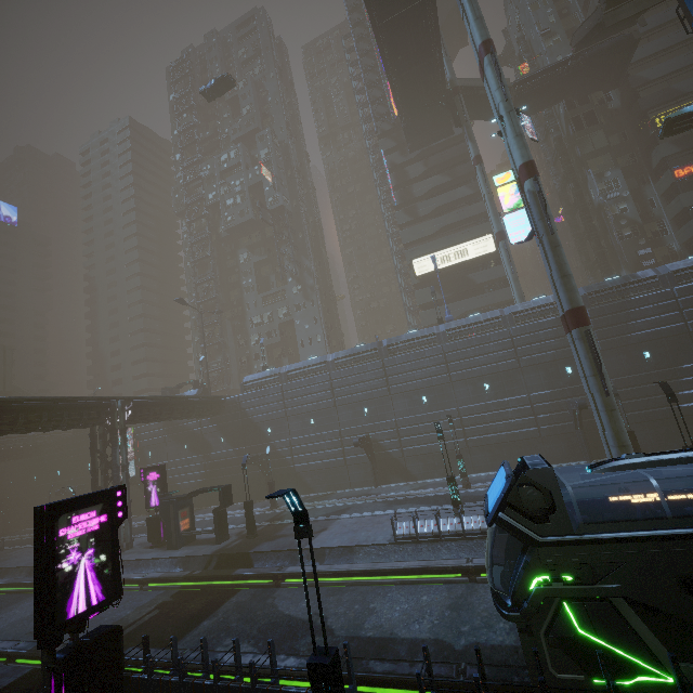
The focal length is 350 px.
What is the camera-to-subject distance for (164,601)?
1933 centimetres

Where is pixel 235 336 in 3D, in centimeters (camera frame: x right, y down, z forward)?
(-1916, -178, 5981)

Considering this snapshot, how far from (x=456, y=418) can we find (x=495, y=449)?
13.5 feet

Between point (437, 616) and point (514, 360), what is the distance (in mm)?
22739

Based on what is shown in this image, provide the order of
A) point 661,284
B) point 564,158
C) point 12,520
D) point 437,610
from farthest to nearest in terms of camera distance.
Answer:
1. point 12,520
2. point 564,158
3. point 661,284
4. point 437,610

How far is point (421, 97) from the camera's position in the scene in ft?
133

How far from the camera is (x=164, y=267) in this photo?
7794cm

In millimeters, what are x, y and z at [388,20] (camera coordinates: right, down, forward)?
(3816, -29885, 31719)

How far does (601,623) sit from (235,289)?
201 ft

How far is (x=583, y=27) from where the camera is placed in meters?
33.4

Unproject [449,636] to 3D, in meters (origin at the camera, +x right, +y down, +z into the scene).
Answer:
(3.57, 10.01, 11.98)

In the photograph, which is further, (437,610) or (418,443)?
(418,443)

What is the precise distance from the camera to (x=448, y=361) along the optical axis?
1286 inches

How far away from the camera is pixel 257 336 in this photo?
58281 mm

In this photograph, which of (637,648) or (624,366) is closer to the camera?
(637,648)

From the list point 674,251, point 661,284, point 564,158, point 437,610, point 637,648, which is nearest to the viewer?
point 637,648

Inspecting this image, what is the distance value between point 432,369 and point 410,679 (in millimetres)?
25423

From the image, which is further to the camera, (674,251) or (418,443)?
(674,251)

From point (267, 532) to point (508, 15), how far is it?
7497 centimetres

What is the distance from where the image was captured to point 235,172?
61.8 meters

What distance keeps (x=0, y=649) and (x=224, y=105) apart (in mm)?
80682

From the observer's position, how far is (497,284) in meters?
44.2

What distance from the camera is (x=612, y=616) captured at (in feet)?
25.3
